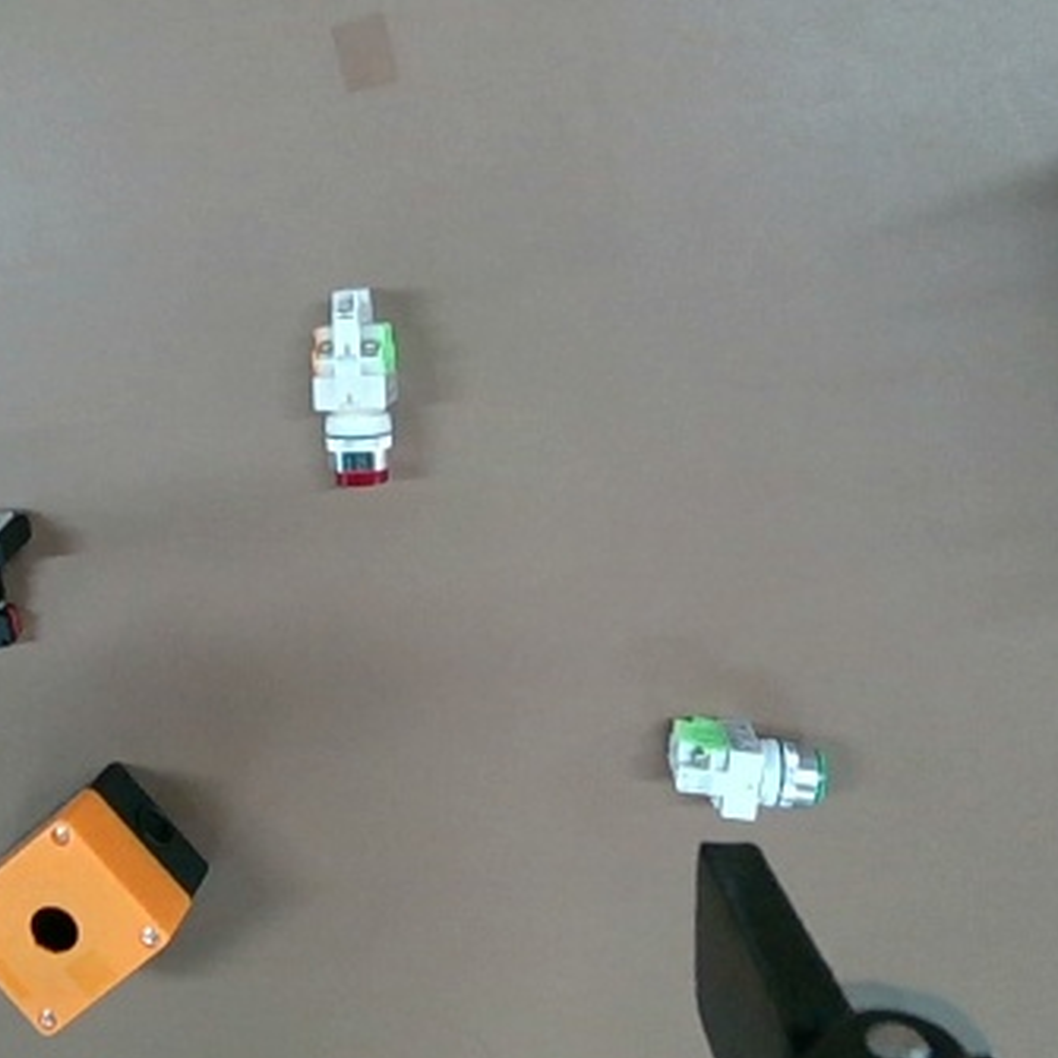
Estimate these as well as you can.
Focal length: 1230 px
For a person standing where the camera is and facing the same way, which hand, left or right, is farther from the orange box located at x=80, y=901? right
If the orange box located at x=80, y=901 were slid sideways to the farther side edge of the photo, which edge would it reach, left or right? right
